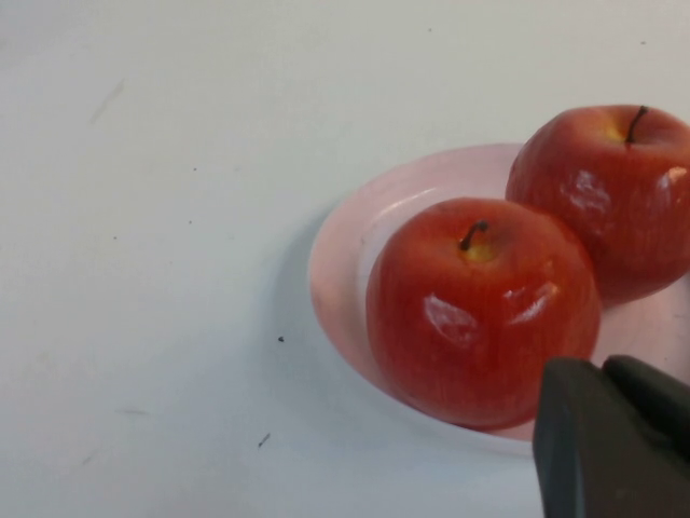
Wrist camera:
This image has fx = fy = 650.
Query: I want the one farther from the camera, the point at (x=643, y=24) or the plate at (x=345, y=260).
Result: point at (x=643, y=24)
Query: I want the one farther from the camera, the point at (x=639, y=386) or the point at (x=453, y=378).
Result: point at (x=453, y=378)
Query: I want the one farther from the camera, the point at (x=569, y=21) or the point at (x=355, y=420).
Result: point at (x=569, y=21)
Query: I want the one farther from the camera, the point at (x=140, y=376) or the point at (x=380, y=364).
Result: point at (x=140, y=376)
Query: What's the spatial distance between the point at (x=453, y=378) and the plate at (x=345, y=260) in inches? No need to be exact. Digits only.
Result: 5
Query: What's the distance between the point at (x=140, y=376) and the point at (x=639, y=386) in inches? No need to be exact. Digits only.
Result: 9
